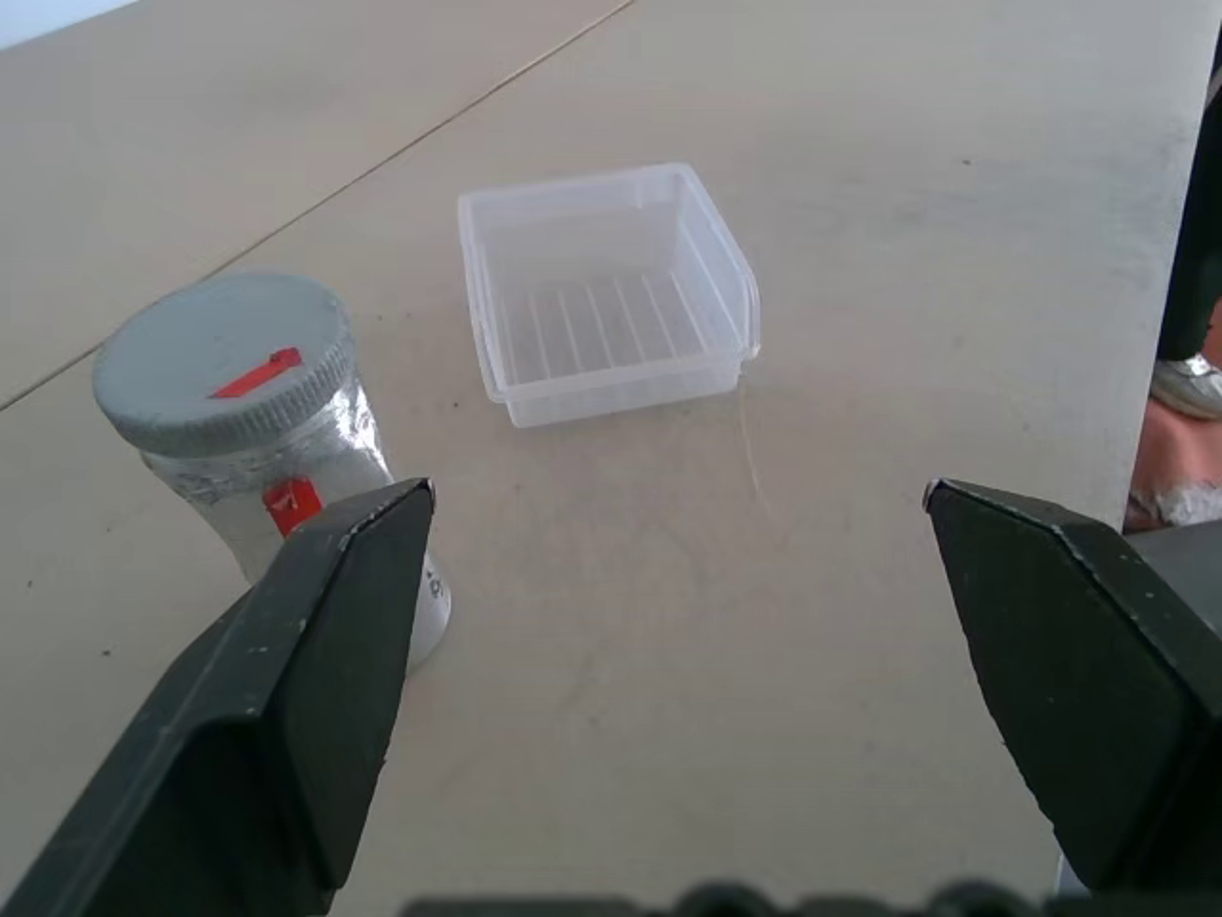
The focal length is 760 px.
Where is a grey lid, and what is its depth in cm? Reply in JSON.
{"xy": [163, 367], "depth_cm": 14.1}
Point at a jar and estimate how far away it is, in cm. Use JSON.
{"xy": [231, 383], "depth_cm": 13.9}
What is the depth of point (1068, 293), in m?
0.319
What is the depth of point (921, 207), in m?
0.367
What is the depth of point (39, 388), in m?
0.301
